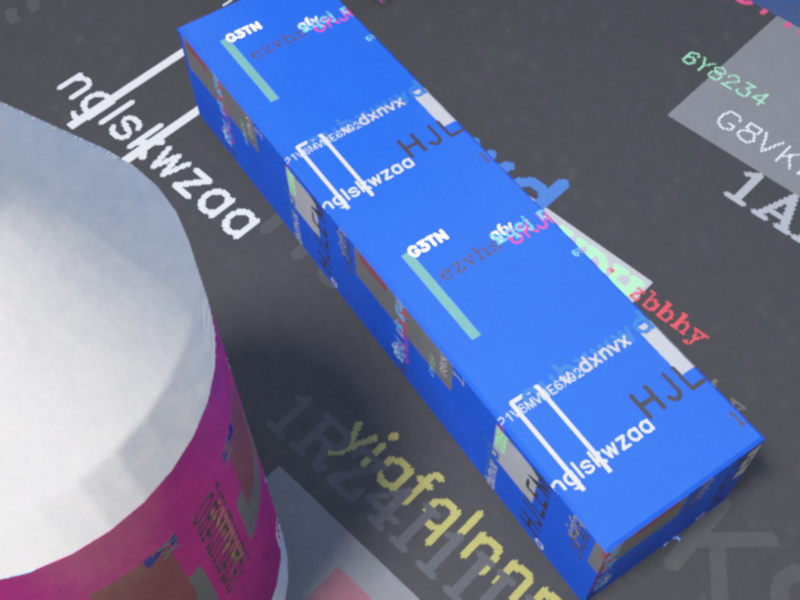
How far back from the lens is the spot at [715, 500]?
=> It's roughly 23.5 cm from the lens.
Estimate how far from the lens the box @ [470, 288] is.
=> Approximately 23.5 cm.
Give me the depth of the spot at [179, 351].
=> About 13.2 cm.
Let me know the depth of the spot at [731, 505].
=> Somewhere near 24.3 cm.
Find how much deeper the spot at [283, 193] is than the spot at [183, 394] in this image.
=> About 13.9 cm.
